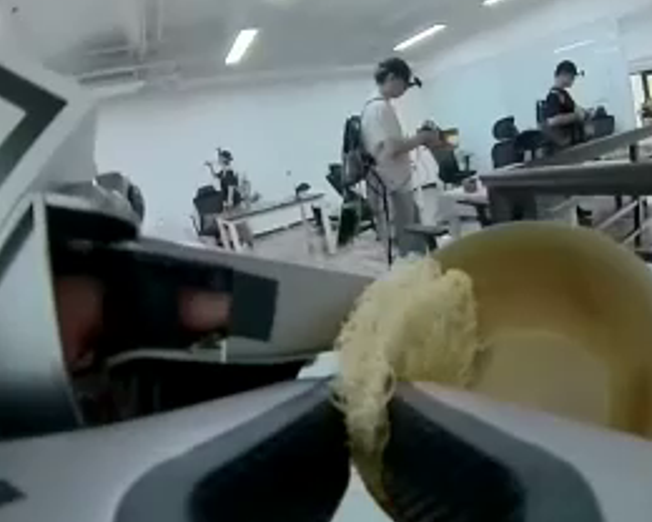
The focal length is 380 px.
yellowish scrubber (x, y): column 402, row 327
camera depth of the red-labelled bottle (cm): Not in frame.
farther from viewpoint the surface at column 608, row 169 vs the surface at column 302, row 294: surface at column 608, row 169
